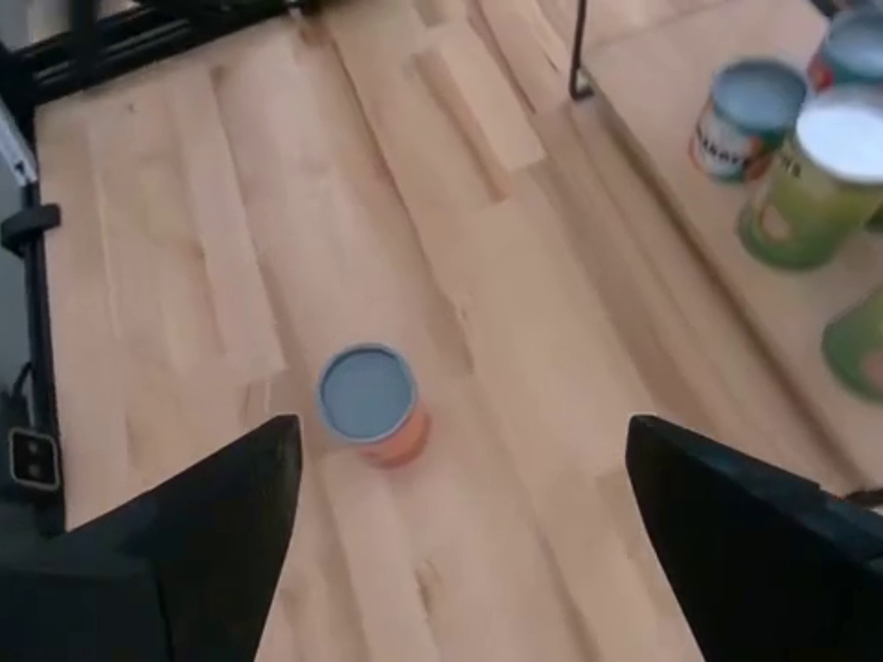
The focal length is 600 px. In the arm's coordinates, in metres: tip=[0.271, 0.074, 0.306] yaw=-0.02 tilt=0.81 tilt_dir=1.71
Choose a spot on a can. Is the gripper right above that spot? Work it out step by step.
Can: pixel (758, 94)
Where the gripper would land: (513, 567)
Gap right in the picture: about 0.187 m
Gap up in the picture: about 0.296 m
Picture right, in the arm's axes = (cos(yaw), sin(yaw)) = (cos(-0.02), sin(-0.02)) = (1.000, -0.020)
Picture up, in the arm's axes = (-sin(yaw), cos(yaw)) = (0.020, 1.000)
Move = gap right * picture right + gap up * picture up = 0.187 * (1.000, -0.020) + 0.296 * (0.020, 1.000) = (0.193, 0.292) m
Goal = tip + move = (0.271, 0.074) + (0.193, 0.292) = (0.464, 0.366) m
Length of the move = sqrt(0.193^2 + 0.292^2) = 0.350 m
Lined up (within 0.02 m)? 0.350 >= 0.02, so no
